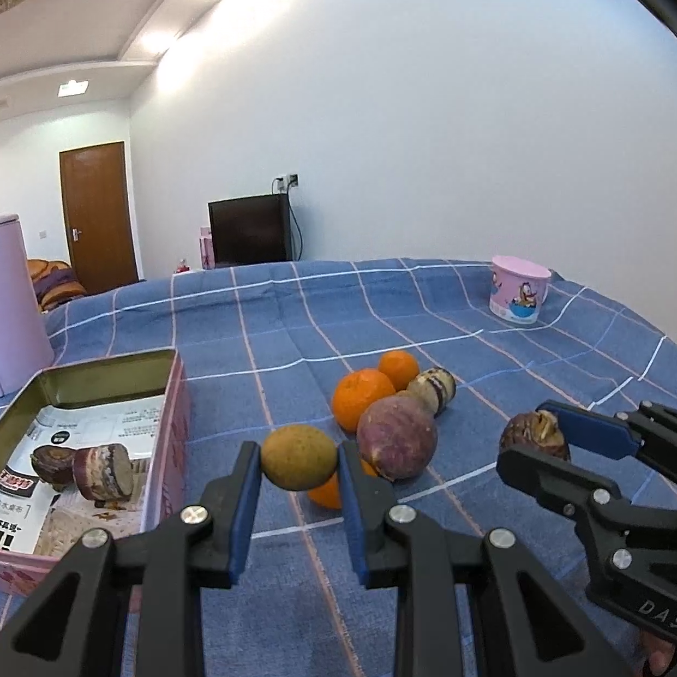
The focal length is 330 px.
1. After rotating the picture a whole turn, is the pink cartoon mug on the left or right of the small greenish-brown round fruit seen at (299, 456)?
right
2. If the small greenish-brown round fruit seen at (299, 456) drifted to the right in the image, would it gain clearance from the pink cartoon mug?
no
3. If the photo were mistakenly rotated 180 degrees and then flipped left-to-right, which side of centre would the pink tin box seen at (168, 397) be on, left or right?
left
